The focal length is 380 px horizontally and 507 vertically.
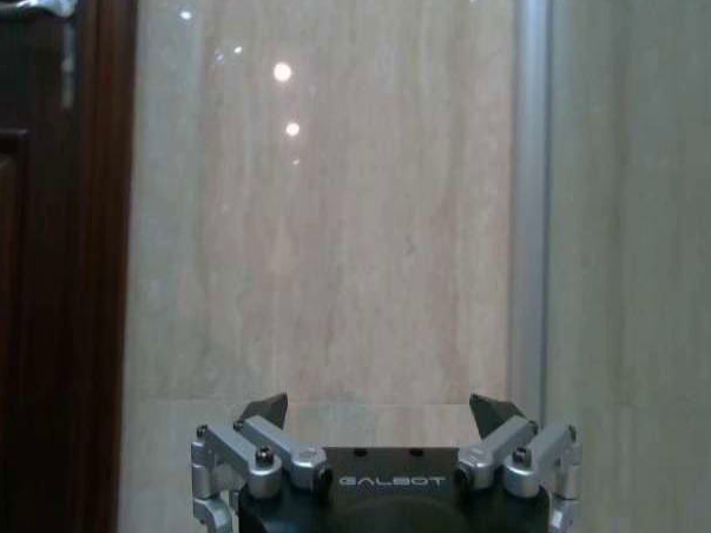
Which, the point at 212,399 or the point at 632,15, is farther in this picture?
the point at 632,15

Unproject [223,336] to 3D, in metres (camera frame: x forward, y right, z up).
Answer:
(0.489, -0.168, -0.068)

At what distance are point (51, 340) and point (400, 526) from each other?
0.645 m

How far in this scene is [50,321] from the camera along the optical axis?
22.03 inches

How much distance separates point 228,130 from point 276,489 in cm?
44.0

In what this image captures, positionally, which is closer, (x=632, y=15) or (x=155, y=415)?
(x=155, y=415)

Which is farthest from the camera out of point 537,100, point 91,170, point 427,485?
point 537,100

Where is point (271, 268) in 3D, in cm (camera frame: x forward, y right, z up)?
(49.6, -10.7, -0.2)

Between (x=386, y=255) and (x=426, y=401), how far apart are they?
0.158 metres

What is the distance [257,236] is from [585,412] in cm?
45.3

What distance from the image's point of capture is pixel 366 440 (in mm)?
502

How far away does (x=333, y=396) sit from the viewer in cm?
49.9

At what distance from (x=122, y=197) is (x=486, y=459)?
0.484 metres

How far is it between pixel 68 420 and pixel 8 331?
19.4cm

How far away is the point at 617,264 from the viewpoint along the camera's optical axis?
1.765ft

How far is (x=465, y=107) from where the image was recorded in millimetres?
524

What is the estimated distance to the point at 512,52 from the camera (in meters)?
0.532

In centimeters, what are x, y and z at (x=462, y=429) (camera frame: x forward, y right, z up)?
(51.4, 14.8, -16.8)

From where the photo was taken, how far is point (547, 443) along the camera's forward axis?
132mm

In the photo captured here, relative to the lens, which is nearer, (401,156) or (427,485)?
(427,485)

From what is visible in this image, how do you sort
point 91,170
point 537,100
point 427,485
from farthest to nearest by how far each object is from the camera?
1. point 537,100
2. point 91,170
3. point 427,485

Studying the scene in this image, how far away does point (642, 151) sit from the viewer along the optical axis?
0.563 m

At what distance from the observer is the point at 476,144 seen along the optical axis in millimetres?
524
